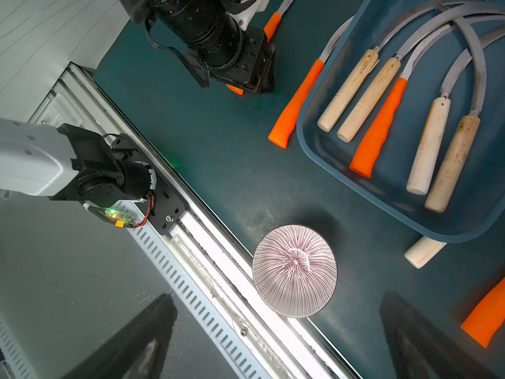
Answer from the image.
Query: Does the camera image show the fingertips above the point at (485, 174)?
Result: No.
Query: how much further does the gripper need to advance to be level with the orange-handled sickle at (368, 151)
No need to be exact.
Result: I'd say 23 centimeters.
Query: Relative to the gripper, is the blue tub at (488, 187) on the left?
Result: No.
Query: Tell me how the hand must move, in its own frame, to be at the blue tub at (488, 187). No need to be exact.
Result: It's 26 centimeters to the right, 3 centimeters down and 17 centimeters forward in the gripper's frame.
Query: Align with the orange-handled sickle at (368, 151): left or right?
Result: The answer is right.
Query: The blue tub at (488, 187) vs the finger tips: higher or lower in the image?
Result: The blue tub at (488, 187) is higher in the image.
